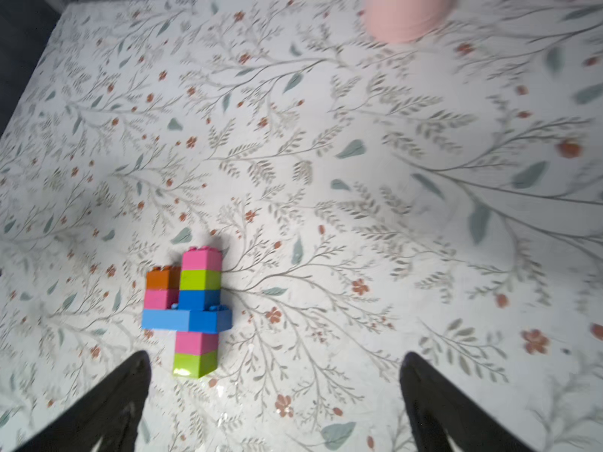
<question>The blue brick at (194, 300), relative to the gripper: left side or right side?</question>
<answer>left</answer>
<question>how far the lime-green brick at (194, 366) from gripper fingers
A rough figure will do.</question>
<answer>190 millimetres</answer>
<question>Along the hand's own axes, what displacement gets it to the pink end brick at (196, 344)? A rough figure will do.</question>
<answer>left by 82 millimetres, then down by 126 millimetres, then forward by 111 millimetres</answer>
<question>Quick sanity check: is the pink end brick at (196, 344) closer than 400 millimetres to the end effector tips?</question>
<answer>yes</answer>
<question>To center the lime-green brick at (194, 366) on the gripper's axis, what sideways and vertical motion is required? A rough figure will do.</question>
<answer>left by 83 millimetres, then down by 140 millimetres</answer>
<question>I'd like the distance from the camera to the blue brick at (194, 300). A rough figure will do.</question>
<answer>263 millimetres</answer>
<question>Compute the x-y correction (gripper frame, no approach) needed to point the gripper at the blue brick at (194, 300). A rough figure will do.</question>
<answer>left by 89 millimetres, then down by 98 millimetres</answer>
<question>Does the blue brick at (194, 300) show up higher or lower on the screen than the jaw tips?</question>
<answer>higher</answer>
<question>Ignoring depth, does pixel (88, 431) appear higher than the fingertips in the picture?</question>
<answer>no</answer>
